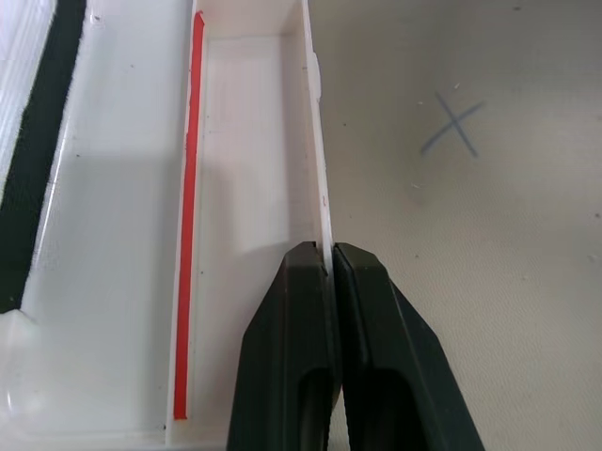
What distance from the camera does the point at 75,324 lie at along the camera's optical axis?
3.89 inches

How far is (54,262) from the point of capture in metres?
0.10

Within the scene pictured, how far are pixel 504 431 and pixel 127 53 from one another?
6.54 inches

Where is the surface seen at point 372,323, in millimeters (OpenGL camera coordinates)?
(12, -16, -64)

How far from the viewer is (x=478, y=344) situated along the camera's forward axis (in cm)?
9.8

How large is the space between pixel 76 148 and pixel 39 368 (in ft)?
0.22

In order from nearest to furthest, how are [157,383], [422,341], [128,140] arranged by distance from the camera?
[422,341], [157,383], [128,140]

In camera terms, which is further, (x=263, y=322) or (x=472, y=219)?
(x=472, y=219)

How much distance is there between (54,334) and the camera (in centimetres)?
9.8

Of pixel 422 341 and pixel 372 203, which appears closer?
pixel 422 341

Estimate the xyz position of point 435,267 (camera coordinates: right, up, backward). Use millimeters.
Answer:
(38, -11, -105)

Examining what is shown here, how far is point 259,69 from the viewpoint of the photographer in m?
0.14

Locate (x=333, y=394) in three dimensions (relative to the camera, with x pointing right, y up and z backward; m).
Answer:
(0.006, -0.029, -0.065)

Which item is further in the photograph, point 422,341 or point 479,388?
point 479,388

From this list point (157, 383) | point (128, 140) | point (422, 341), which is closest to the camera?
point (422, 341)

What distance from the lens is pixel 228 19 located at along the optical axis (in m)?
0.14

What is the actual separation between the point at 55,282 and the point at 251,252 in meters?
0.06

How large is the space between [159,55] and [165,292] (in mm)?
88

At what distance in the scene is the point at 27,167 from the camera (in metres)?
0.11

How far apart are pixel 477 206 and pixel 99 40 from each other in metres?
0.14

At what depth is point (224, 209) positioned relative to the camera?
0.11 m

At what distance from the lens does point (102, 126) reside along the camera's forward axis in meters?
0.12

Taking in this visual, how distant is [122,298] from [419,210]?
3.47 inches
